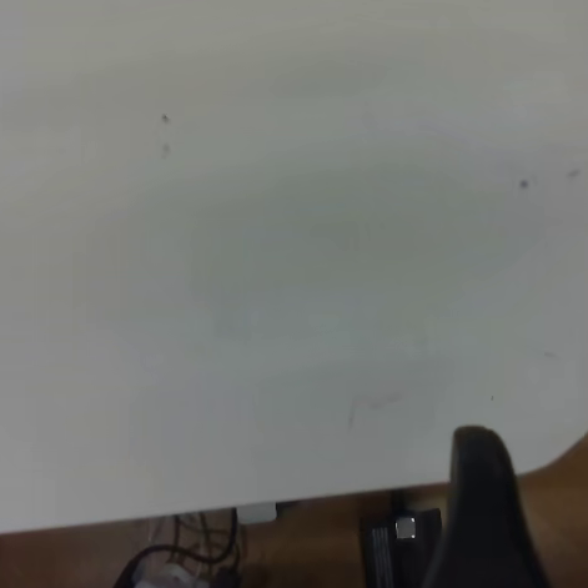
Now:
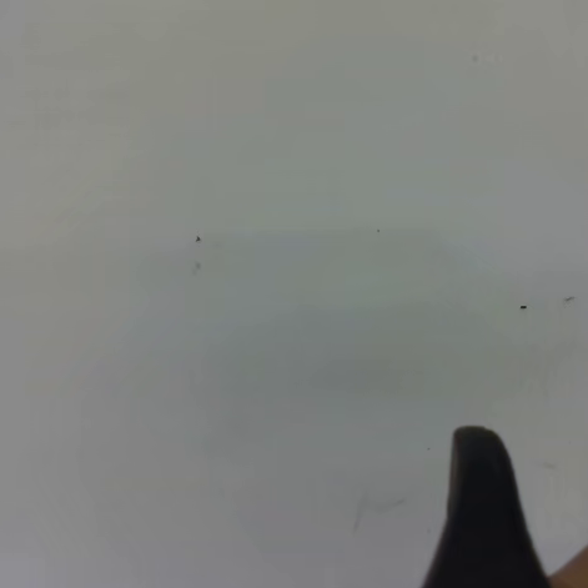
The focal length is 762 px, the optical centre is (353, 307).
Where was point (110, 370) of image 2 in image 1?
[83, 269]
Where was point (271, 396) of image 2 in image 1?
[256, 292]
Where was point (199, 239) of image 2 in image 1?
[166, 117]
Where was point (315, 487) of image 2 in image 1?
[306, 385]
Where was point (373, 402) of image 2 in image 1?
[364, 296]
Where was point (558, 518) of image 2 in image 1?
[555, 408]
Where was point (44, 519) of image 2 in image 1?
[31, 427]
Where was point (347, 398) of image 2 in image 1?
[336, 292]
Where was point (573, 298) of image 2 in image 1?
[576, 174]
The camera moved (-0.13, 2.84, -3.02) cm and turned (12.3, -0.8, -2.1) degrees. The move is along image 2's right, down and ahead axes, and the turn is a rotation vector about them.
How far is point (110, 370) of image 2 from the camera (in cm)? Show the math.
In image 1: (83, 269)
Lens distortion: small
With the camera's turn undone = (83, 269) rotated by (-12.3, 0.8, 2.1) degrees = (91, 424)
Shift in y = 424 − 370 = 54 px
Pixels from centre = 424 − 307 = 117 px
Depth = (focal length × move down − pixels from centre × move ahead) / shift = (762 × 2.84 − 117 × (-3.02)) / 54 = (2164.08 − (-353.34)) / 54 = 2517.42 / 54 = 46.6 cm
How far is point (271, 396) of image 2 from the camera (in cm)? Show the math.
In image 1: (256, 292)
Lens distortion: small
With the camera's turn undone = (256, 292) rotated by (-12.3, 0.8, 2.1) degrees = (263, 454)
Shift in y = 454 − 396 = 58 px
Pixels from centre = 454 − 307 = 147 px
Depth = (focal length × move down − pixels from centre × move ahead) / shift = (762 × 2.84 − 147 × (-3.02)) / 58 = (2164.08 − (-443.94)) / 58 = 2608.02 / 58 = 45.0 cm
